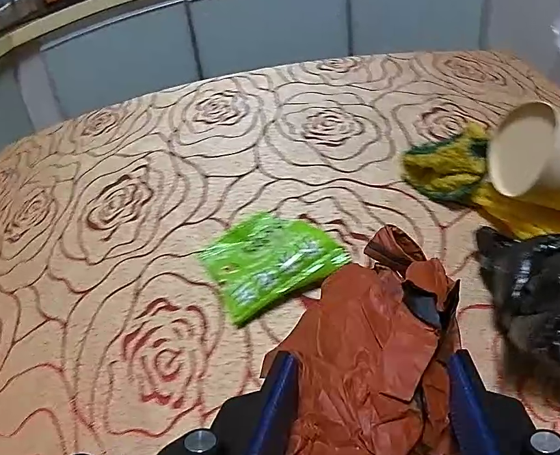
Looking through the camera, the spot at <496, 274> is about sixteen centimetres away.
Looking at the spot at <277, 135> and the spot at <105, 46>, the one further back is the spot at <105, 46>.
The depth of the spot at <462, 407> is nine centimetres.
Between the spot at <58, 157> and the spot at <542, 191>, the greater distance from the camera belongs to the spot at <58, 157>.
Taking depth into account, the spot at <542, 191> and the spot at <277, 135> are twenty-one centimetres apart.
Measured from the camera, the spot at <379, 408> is ten centimetres away.
